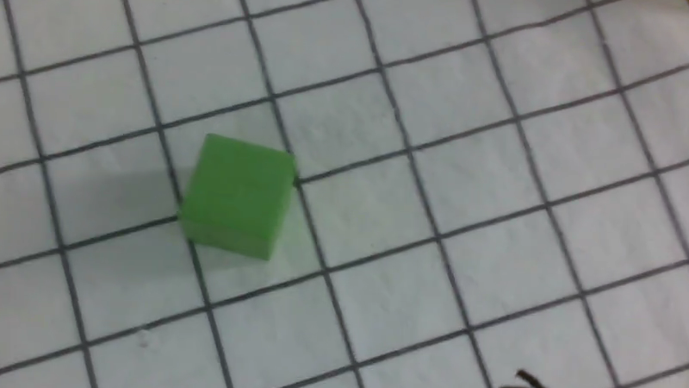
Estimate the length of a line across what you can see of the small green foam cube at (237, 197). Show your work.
True span ~ 3.7 cm
Edge pixels: (187, 184), (287, 210)
Span in the image = sqrt((287 - 187)**2 + (210 - 184)**2) = 103 px
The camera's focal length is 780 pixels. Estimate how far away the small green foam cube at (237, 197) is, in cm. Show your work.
Distance from the camera = focal length * true span / span in the image = 780 * 3.7 / 103 = 28.0 cm
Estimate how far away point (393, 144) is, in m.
0.328
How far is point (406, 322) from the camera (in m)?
0.309
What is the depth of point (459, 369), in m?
0.306
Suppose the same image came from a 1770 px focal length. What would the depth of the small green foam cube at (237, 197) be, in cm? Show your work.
Distance from the camera = focal length * true span / span in the image = 1770 * 3.7 / 103 = 63.6 cm
